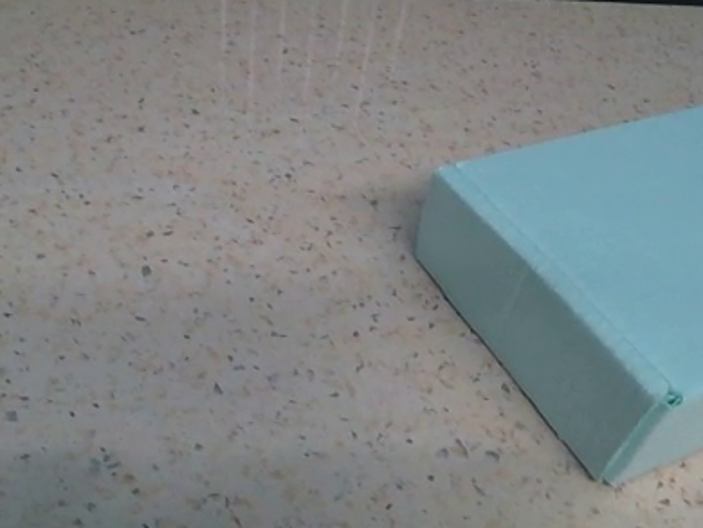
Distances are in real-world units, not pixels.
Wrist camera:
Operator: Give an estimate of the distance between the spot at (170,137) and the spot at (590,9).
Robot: 28.5 cm
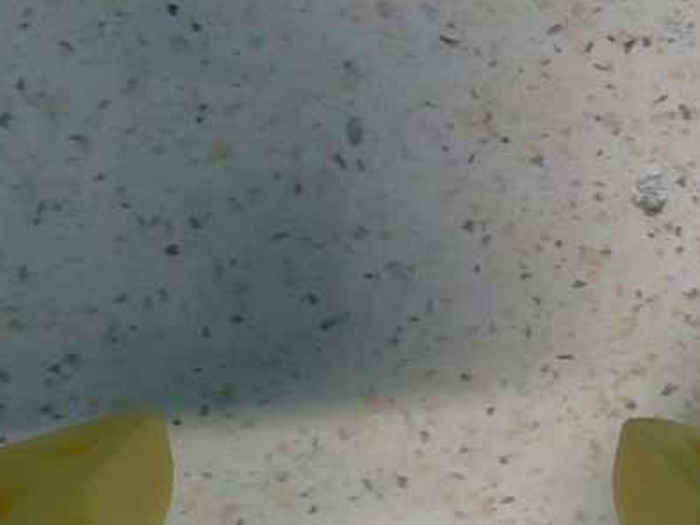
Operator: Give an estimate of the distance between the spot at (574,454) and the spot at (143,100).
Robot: 11.0 cm
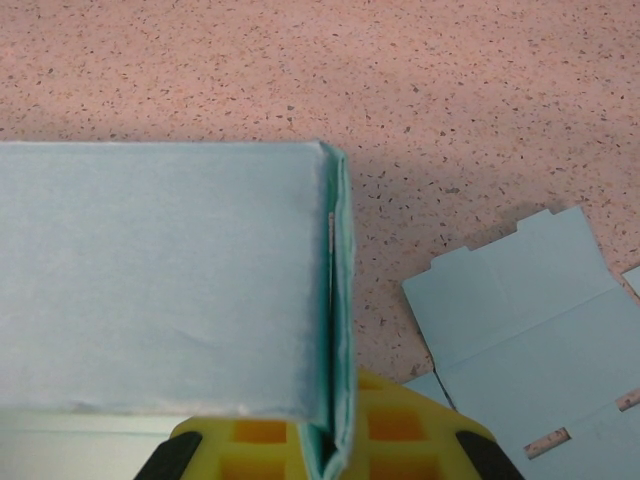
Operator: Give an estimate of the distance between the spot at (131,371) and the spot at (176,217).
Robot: 2.7 cm
